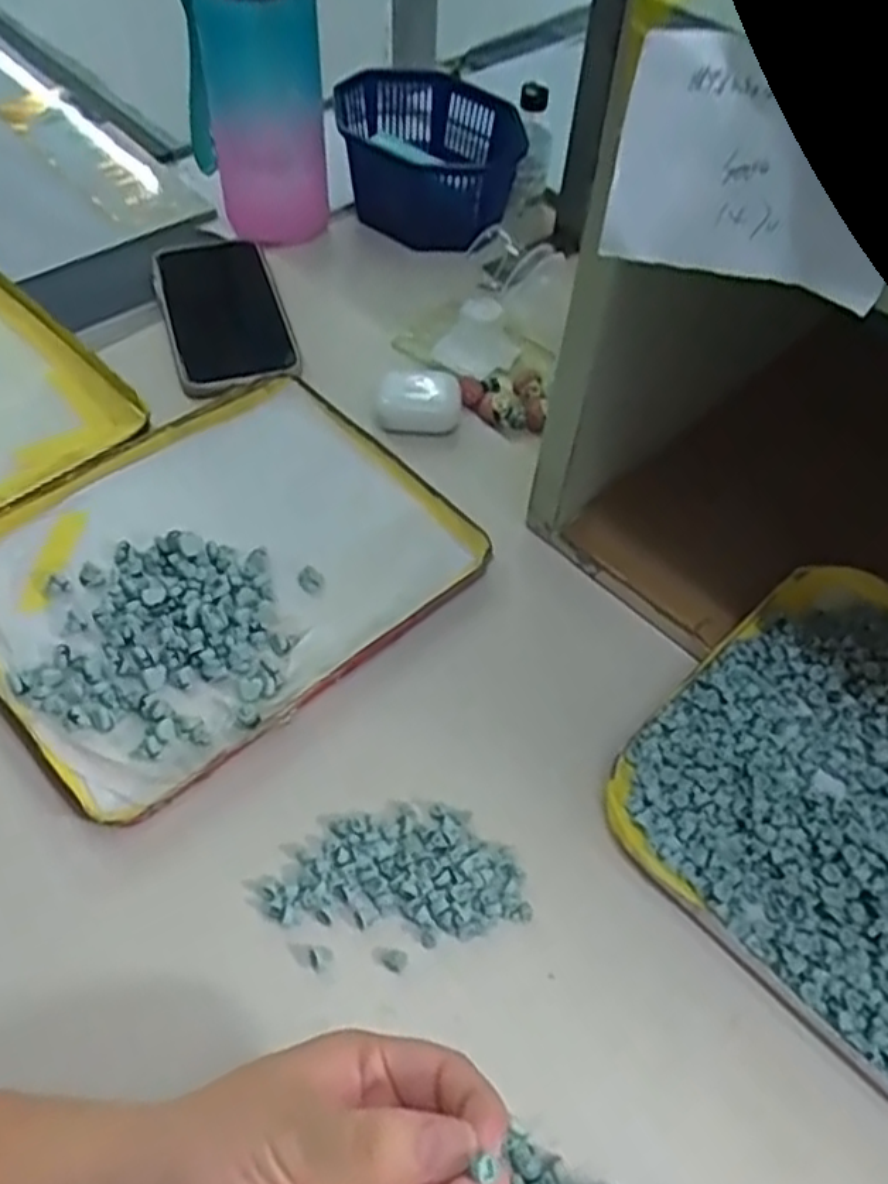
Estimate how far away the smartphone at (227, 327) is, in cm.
61.3
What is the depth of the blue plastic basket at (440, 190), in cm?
72.3
